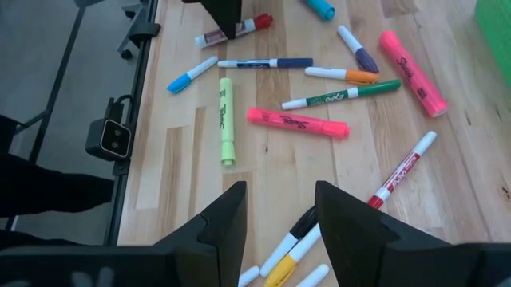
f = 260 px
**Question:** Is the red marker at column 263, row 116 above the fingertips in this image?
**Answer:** yes

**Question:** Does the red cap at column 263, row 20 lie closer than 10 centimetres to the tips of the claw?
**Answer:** no

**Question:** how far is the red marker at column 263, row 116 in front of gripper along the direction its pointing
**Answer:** about 0.211 metres

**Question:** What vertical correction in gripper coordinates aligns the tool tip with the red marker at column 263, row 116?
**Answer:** down 0.024 metres

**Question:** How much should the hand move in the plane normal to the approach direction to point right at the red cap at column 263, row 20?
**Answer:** right 0.001 metres, then up 0.093 metres

